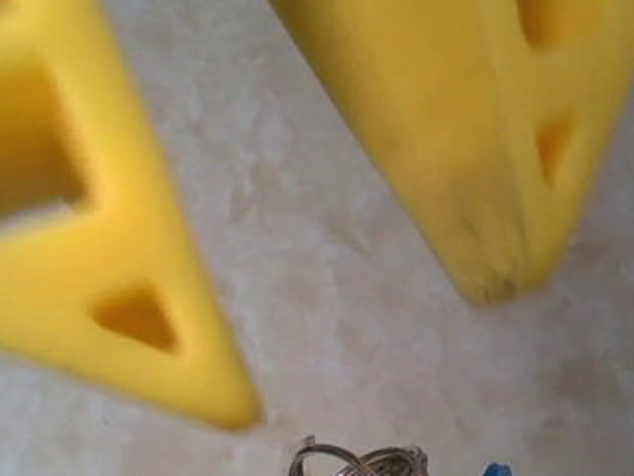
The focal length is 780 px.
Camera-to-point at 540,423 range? 20.4 in or so.
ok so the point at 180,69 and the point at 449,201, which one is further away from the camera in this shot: The more distant is the point at 180,69.
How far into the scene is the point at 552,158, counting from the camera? I'd estimate 2.8 in.
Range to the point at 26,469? Depth: 17.0 in.
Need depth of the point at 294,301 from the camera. Around 20.4 in.
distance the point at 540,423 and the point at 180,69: About 14.2 in.
